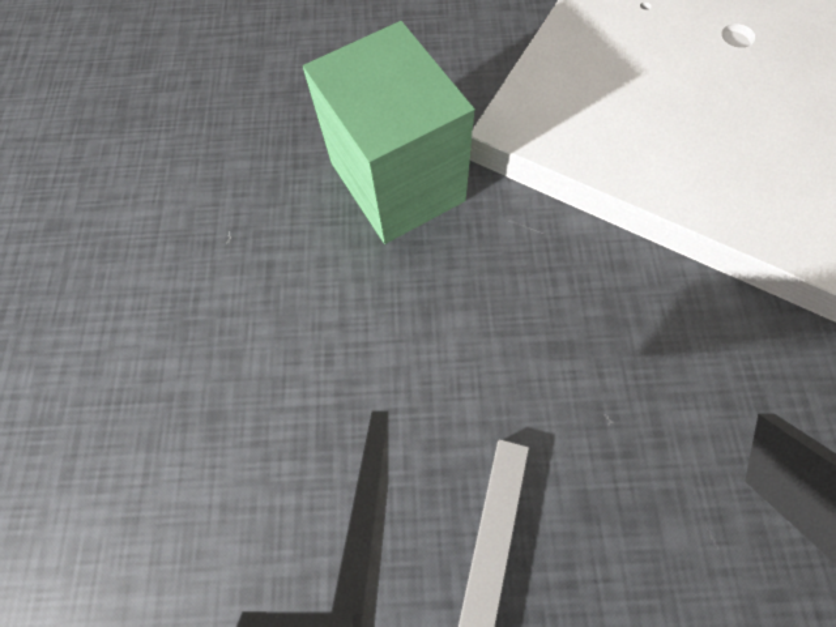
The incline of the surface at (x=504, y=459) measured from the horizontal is 1 deg.
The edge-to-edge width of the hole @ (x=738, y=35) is 1.4 centimetres.
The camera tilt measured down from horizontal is 69 deg.
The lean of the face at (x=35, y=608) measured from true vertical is 90 deg.
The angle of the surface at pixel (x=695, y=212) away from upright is 90 deg.
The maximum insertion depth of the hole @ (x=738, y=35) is 0.4 centimetres.
